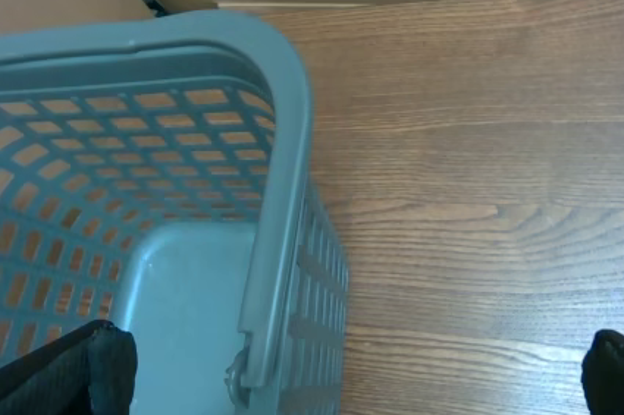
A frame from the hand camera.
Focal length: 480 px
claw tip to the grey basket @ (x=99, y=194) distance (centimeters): 40
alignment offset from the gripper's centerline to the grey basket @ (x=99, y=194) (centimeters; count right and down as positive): -23, 12
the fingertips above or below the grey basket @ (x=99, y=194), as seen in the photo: below
